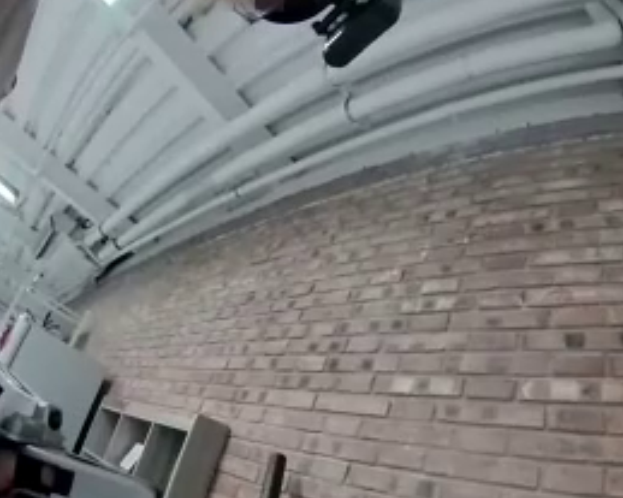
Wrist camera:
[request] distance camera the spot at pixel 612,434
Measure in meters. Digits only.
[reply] 0.45
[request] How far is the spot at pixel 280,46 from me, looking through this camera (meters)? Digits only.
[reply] 1.84
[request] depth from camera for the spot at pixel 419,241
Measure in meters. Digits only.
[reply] 1.14
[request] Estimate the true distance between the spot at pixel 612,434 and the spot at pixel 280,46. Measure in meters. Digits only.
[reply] 2.03
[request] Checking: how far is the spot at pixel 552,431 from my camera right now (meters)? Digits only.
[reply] 0.53
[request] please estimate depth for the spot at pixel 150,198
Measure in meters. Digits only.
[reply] 2.47
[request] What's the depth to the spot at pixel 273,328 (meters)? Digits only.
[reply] 1.30
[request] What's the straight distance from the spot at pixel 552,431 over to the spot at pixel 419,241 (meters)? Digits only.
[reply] 0.72
